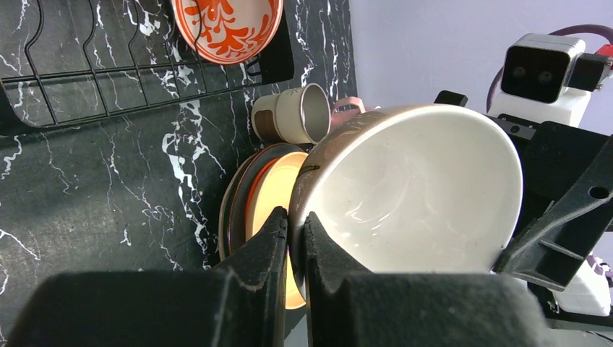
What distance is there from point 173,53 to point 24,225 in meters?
0.20

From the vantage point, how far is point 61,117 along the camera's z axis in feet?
0.76

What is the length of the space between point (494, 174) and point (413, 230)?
0.05 meters

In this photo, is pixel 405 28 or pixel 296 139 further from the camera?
pixel 405 28

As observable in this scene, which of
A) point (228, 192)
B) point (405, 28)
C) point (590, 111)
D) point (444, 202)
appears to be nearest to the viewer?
point (444, 202)

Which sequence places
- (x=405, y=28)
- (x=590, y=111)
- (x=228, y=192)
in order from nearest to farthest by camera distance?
1. (x=228, y=192)
2. (x=590, y=111)
3. (x=405, y=28)

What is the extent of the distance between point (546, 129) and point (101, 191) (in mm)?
345

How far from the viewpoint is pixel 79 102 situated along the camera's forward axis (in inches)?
9.54

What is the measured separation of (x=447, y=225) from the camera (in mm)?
169

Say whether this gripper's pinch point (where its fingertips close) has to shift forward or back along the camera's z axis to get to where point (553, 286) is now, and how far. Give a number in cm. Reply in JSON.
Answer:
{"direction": "forward", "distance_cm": 3.7}

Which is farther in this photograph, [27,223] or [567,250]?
[27,223]

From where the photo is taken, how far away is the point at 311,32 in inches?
21.80

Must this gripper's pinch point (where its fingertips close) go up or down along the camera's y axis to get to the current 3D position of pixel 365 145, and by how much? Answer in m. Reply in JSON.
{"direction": "up", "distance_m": 0.033}

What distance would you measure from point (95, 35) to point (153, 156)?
4.32 inches

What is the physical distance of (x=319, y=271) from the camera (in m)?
0.07

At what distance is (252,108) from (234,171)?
0.294 feet

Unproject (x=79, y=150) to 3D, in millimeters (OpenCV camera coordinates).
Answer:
(-173, -21, 243)

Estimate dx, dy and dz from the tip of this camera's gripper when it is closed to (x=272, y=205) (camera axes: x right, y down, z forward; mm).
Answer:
(-34, 19, 243)

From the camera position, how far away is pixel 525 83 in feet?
0.76

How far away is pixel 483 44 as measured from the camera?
632mm

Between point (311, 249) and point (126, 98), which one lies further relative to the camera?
point (126, 98)

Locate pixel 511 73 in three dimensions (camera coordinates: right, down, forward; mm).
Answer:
(160, -79, 235)

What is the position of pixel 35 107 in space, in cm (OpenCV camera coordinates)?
(-18.8, -4.9, 21.9)

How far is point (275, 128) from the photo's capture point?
398mm

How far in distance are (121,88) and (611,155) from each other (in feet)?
1.18

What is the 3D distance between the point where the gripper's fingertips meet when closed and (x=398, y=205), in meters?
0.06

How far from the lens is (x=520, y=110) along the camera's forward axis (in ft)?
0.80
